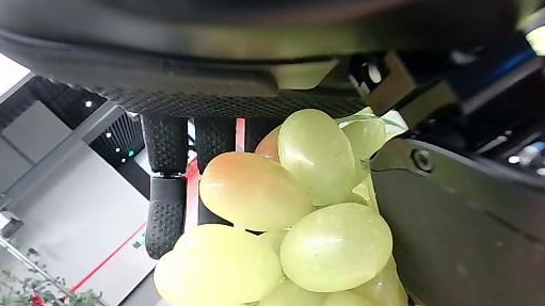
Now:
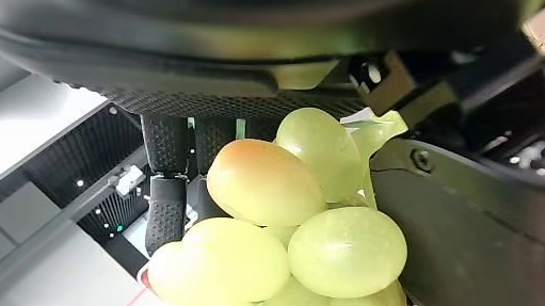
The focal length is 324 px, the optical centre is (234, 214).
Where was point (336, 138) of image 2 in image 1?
moved
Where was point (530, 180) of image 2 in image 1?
on the gripper
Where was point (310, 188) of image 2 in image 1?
moved
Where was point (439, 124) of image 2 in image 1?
on the gripper
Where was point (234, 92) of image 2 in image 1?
on the gripper
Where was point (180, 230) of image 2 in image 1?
on the gripper
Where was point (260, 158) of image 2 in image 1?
moved
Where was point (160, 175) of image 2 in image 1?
on the gripper
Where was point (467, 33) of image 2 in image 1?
on the gripper
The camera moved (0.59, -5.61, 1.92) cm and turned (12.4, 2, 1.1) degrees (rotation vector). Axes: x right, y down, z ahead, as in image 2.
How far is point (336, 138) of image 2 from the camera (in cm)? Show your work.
Match in image 1: it moved, so can't triangulate
Depth by eye: about 8.6 cm
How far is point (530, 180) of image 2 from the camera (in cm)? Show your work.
Match in image 1: it moves with the camera, so can't triangulate
Depth by eye: about 4.8 cm
